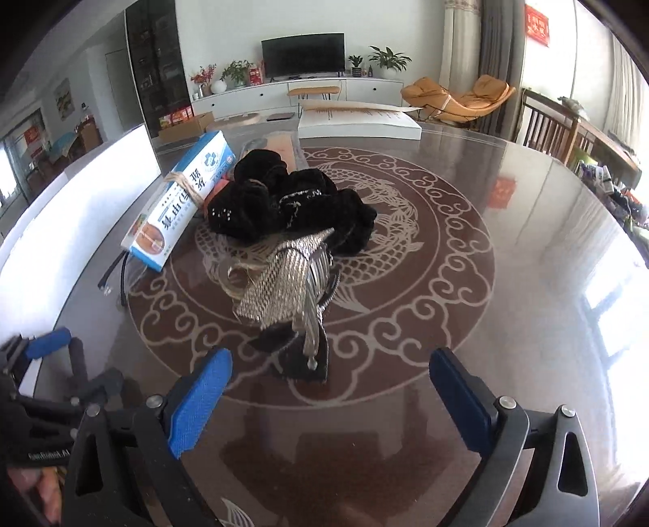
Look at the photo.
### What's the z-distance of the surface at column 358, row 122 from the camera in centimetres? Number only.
34

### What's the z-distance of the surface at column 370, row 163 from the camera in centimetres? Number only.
29

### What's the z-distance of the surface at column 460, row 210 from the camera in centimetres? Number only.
23

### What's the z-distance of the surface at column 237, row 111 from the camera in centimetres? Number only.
226

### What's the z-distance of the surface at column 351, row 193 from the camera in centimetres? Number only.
17

